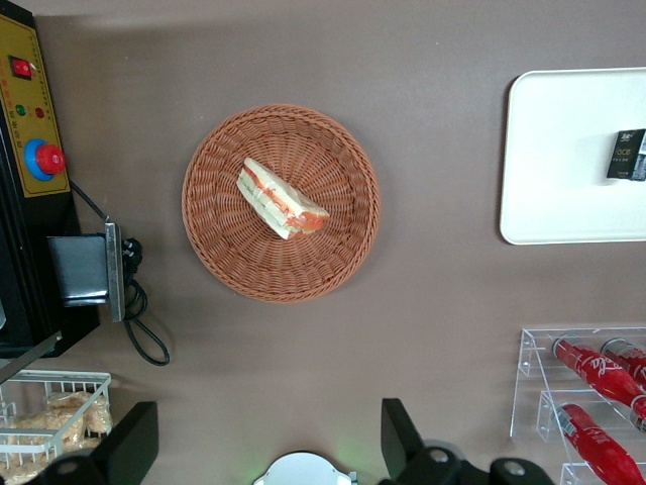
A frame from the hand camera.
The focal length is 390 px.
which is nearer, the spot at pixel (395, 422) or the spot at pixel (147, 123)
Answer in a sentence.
The spot at pixel (395, 422) is the nearer one.
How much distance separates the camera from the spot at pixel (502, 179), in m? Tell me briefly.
Close to 0.623 meters.
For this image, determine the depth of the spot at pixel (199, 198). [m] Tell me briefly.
0.591 meters, roughly.
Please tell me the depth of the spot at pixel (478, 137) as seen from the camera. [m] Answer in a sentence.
It's 0.608 meters away.
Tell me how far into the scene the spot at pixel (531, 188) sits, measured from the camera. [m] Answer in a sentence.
The camera is 0.625 meters from the spot at pixel (531, 188).
